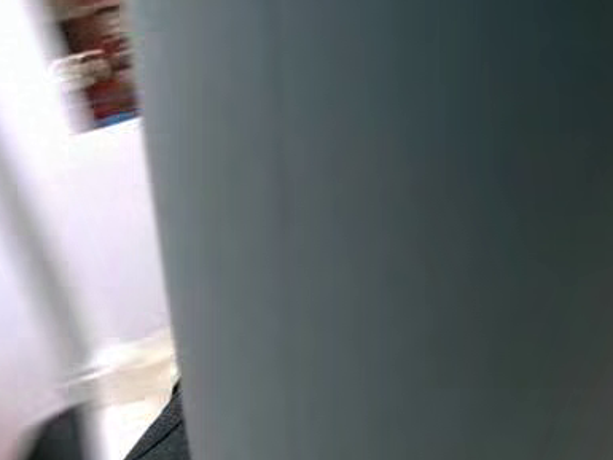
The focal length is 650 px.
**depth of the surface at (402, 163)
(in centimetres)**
Roughly 4.0 cm

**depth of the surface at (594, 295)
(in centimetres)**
Roughly 4.2 cm

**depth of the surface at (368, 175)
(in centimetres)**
Roughly 4.1 cm

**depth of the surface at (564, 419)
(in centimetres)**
Roughly 4.6 cm

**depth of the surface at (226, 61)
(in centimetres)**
Roughly 4.4 cm

